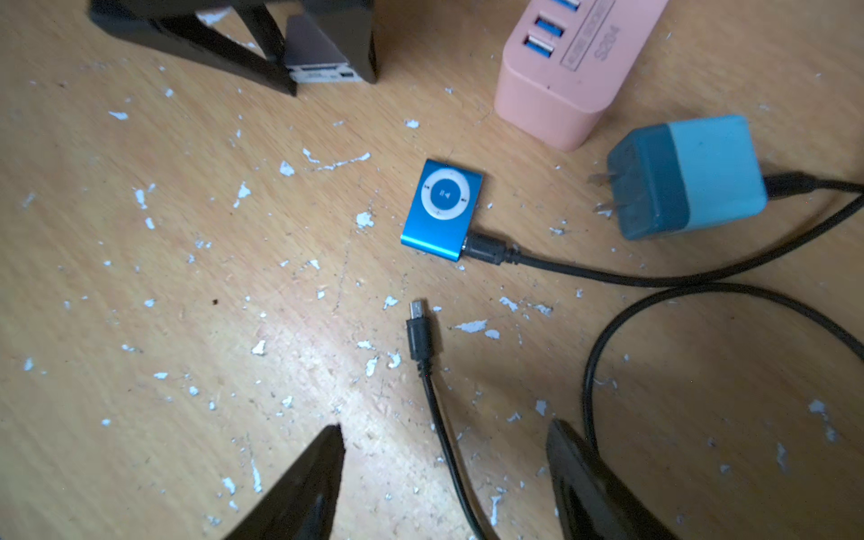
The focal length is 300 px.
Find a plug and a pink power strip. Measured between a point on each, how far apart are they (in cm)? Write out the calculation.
Plug: pixel (685, 175), depth ~ 11.7 cm
Pink power strip: pixel (574, 46), depth ~ 12.2 cm
Difference across the image ~ 6.5 cm
Depth difference = 12.2 - 11.7 = 0.5 cm
Total distance = sqrt(difference across the image**2 + depth difference**2) = sqrt(6.5**2 + 0.5**2) = 6.5 cm
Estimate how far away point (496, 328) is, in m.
0.14
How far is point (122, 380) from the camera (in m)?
0.15
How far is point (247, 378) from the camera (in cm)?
15.0
